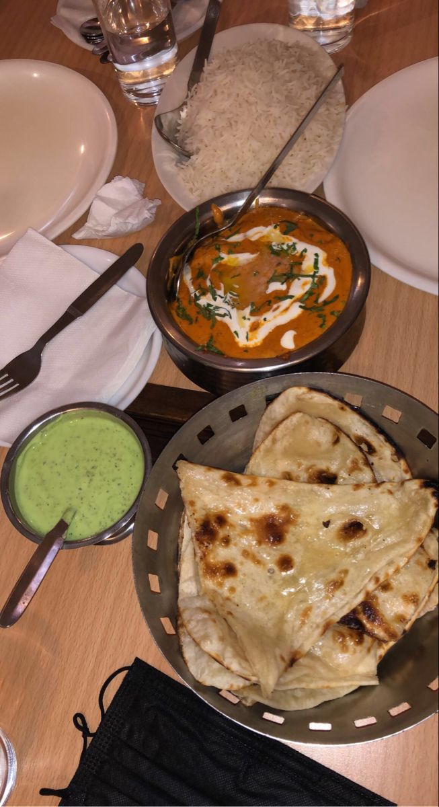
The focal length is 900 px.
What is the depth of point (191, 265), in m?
0.58
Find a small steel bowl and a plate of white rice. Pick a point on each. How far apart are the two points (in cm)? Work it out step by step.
Small steel bowl: pixel (277, 366), depth: about 52.0 cm
Plate of white rice: pixel (250, 116), depth: about 62.2 cm
Gap in the image plane: about 17.8 cm
Depth gap = 62.2 - 52.0 = 10.2 cm
Distance = sqrt(gap in the image plane^2 + depth gap^2) = sqrt(17.8^2 + 10.2^2) = 20.5 cm
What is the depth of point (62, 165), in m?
0.72
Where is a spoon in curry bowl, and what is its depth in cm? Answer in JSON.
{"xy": [249, 202], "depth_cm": 57.9}
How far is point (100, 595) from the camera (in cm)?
55.5
